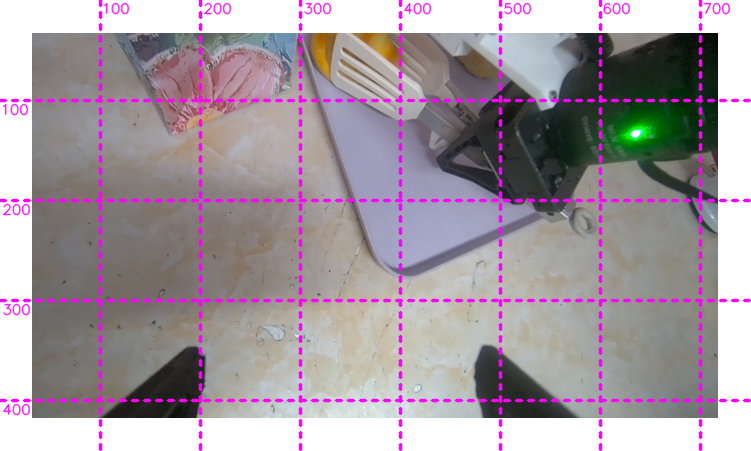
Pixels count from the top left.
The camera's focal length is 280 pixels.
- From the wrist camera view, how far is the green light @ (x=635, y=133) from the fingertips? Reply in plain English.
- I'd put it at 18.4 cm.
